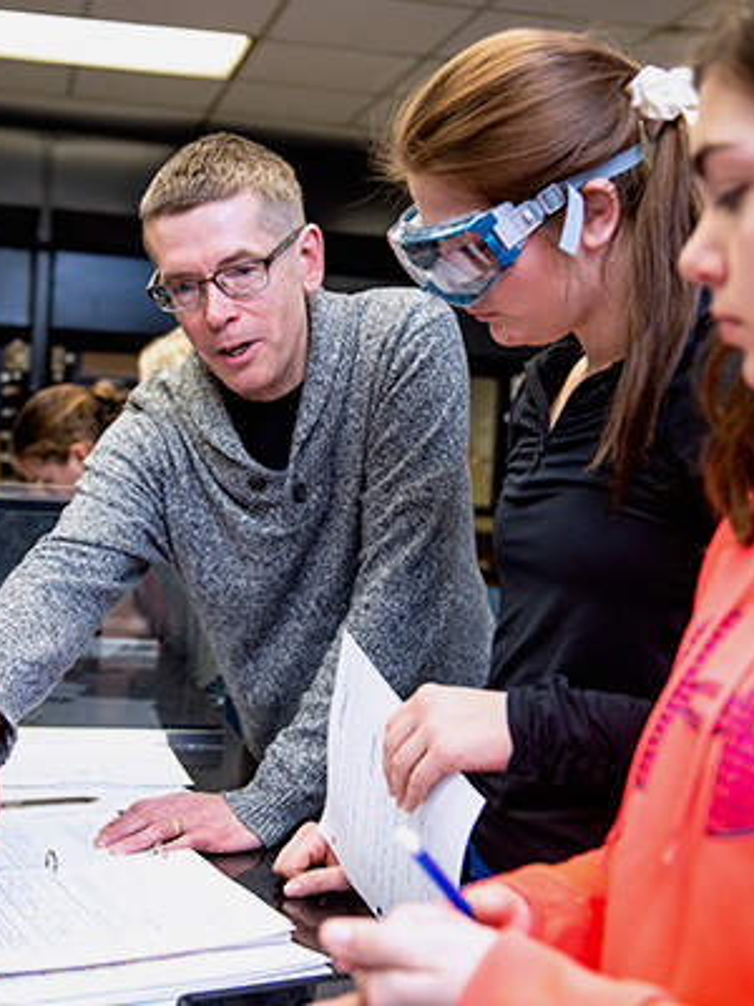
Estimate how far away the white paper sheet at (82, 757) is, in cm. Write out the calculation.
Opposite edges: (0, 772), (188, 773)
Real size ≈ 27.3 cm
Size in the image = √((188 − 0)² + (773 − 772)²) = 188 px
Focal length ≈ 1200 px
Depth = focal length × real size / size in the image = 1200 × 27.3 / 188 = 174.3 cm
